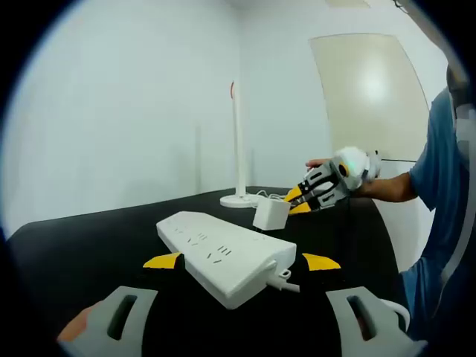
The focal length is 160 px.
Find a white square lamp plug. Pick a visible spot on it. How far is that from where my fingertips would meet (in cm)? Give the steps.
Where the fingertips would meet: pixel (236, 243), depth ≈ 12.4 cm
White square lamp plug: pixel (271, 214), depth ≈ 24.0 cm
Ahead = object depth - fingertip depth = 24.0 - 12.4 = 11.6 cm
Right of the fingertips ≈ 5.1 cm
Down from the fingertips ≈ -0.1 cm
Straight-line distance = √(ahead² + right² + down²) = √(11.6² + 5.1² + (-0.1)²) = 12.7 cm
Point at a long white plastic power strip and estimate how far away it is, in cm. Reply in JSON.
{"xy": [227, 256], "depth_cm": 12.7}
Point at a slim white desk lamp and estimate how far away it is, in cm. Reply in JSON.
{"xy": [237, 149], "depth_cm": 50.3}
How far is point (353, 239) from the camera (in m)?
0.188
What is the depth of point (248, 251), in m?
0.127
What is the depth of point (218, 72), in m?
0.754
